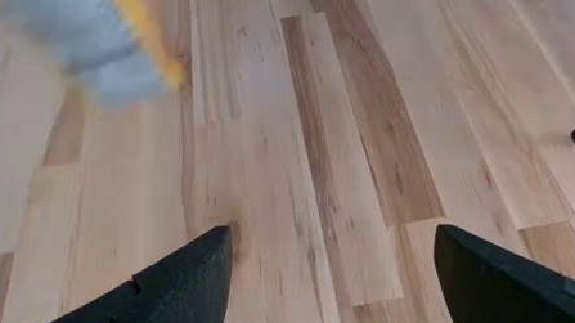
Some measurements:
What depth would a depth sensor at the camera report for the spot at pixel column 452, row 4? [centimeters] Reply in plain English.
40.6 cm or so.
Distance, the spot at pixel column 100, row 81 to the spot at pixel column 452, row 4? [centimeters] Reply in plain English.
I get 35.0 cm.
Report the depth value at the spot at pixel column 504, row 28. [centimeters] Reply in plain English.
Estimated at 38.4 cm.
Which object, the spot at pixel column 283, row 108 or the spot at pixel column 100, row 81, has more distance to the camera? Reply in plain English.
The more distant is the spot at pixel column 283, row 108.
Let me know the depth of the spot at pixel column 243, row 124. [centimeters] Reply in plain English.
It's about 35.0 cm away.
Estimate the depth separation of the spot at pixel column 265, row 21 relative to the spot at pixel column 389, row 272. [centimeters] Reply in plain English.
It's 13.9 cm farther away.
